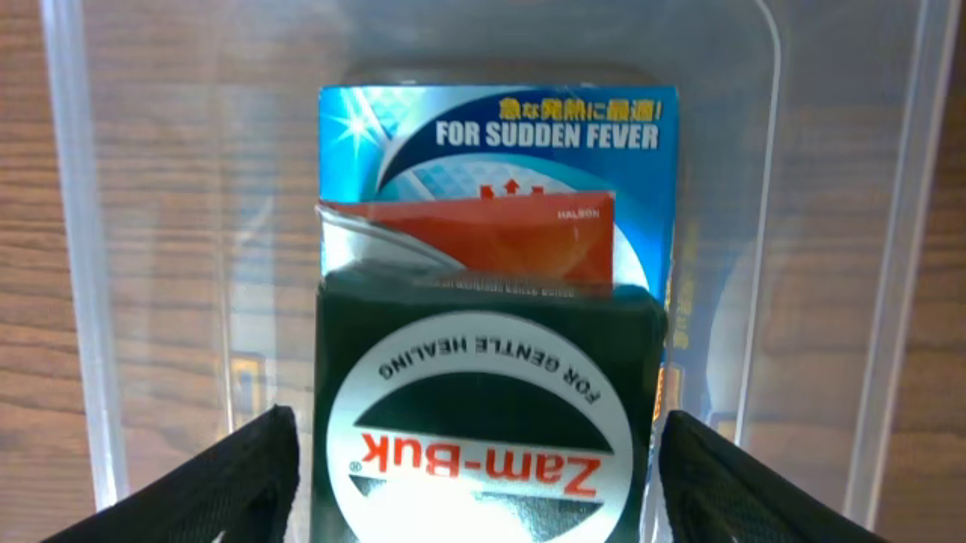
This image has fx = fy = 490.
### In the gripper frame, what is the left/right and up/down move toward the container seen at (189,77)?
You'd move 10.5cm to the left and 6.1cm up.

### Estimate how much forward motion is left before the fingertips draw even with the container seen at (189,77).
About 11.6cm, forward only.

